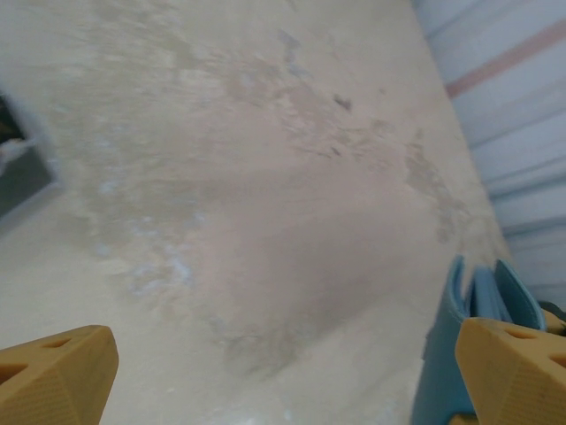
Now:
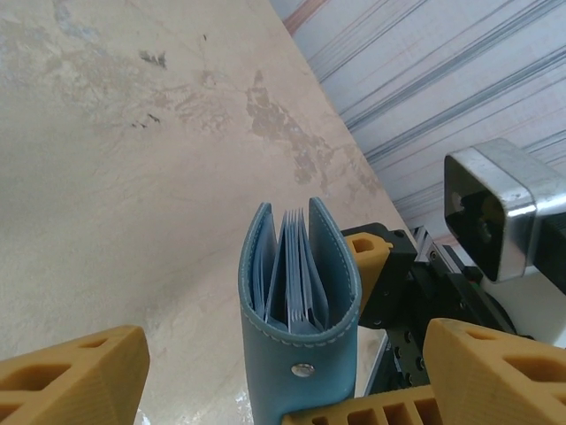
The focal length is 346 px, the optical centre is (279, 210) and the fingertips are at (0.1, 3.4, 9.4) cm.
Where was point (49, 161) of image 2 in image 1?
[262, 168]
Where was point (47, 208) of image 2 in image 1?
[254, 205]
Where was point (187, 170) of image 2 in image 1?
[352, 202]
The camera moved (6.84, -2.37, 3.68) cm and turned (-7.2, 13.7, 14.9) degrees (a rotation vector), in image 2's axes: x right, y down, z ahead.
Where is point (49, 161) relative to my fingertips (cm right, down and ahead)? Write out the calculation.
Same point in image 1: (262, 168)
Lens distortion: small
Corrected for the turn = (262, 168) rotated by (7.2, -13.7, -14.9) degrees = (159, 138)
Disparity in x = 159 - 49 = 110 px
Pixels from centre = 159 - 279 = -120 px
Depth = (focal length * move right - pixels from centre * move ahead) / disparity = (346 * 6.84 - (-120) * 3.68) / 110 = (2366.64 - (-441.6)) / 110 = 2808.24 / 110 = 25.5 cm
Right of the camera: about -17.2 cm
Down from the camera: about -3.6 cm
From the fingertips = (right, down, depth) - fingertips = (-17.2, -3.6, 25.5) - (0.1, 3.4, 9.4) = (-17.3, -7.0, 16.1) cm
Would the fingertips close on that exact spot? no
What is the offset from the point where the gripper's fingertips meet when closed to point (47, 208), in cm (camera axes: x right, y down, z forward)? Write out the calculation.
Same point in image 1: (254, 205)
Lens distortion: small
Corrected for the turn = (254, 205) rotated by (7.2, -13.7, -14.9) degrees = (162, 178)
Disparity in x = 162 - 47 = 115 px
Pixels from centre = 162 - 279 = -117 px
Depth = (focal length * move right - pixels from centre * move ahead) / disparity = (346 * 6.84 - (-117) * 3.68) / 115 = (2366.64 - (-430.56)) / 115 = 2797.2 / 115 = 24.3 cm
Right of the camera: about -16.5 cm
Down from the camera: about -0.1 cm
From the fingertips = (right, down, depth) - fingertips = (-16.5, -0.1, 24.3) - (0.1, 3.4, 9.4) = (-16.6, -3.5, 14.9) cm
Would the fingertips close on that exact spot? no
